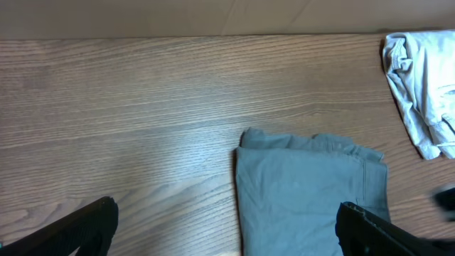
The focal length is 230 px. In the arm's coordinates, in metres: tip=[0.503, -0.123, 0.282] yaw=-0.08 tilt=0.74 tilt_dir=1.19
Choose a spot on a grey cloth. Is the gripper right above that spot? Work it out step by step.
Grey cloth: pixel (302, 174)
Spot straight below the gripper: (180, 191)
Offset right in the picture ≈ 0.217 m
Offset up in the picture ≈ 0.031 m
Picture right, in the arm's axes = (cos(yaw), sin(yaw)) = (cos(-0.08), sin(-0.08)) = (0.997, -0.080)
Picture up, in the arm's axes = (-sin(yaw), cos(yaw)) = (0.080, 0.997)
Move = offset right × picture right + offset up × picture up = 0.217 × (0.997, -0.080) + 0.031 × (0.080, 0.997) = (0.219, 0.014) m
Target = tip + move = (0.503, -0.123) + (0.219, 0.014) = (0.722, -0.109) m
Length of the move = √(0.219² + 0.014²) = 0.219 m
Lined up (within 0.02 m)? 0.219 ≥ 0.02, so no
